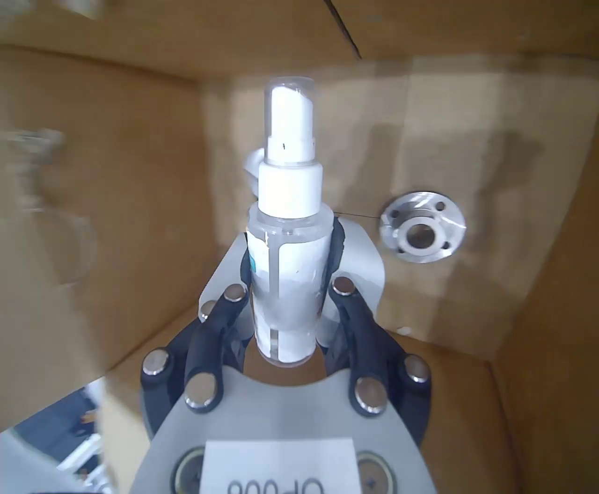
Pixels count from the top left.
Compute the depth of point (238, 301) in camera coordinates. Use metres.
Answer: The camera is 0.085 m from point (238, 301).
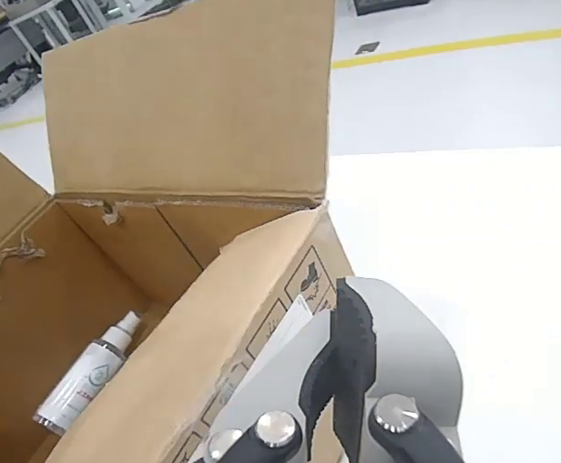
Compute the depth of point (227, 414) in camera coordinates. Use metres.
Answer: The camera is 0.089 m from point (227, 414).
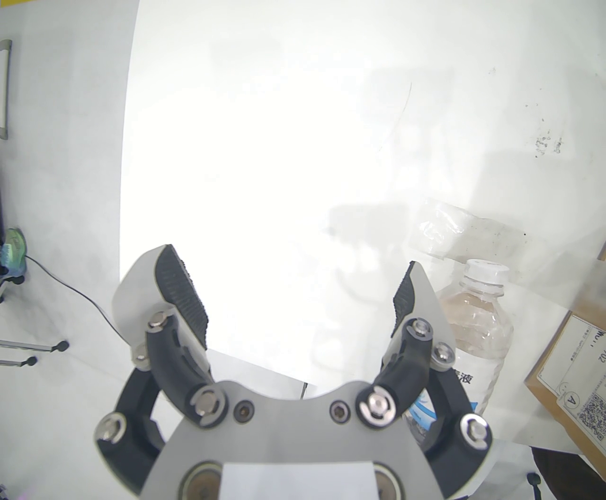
Compute the depth of point (460, 374) in camera coordinates. Use metres.
Answer: The camera is 0.170 m from point (460, 374).
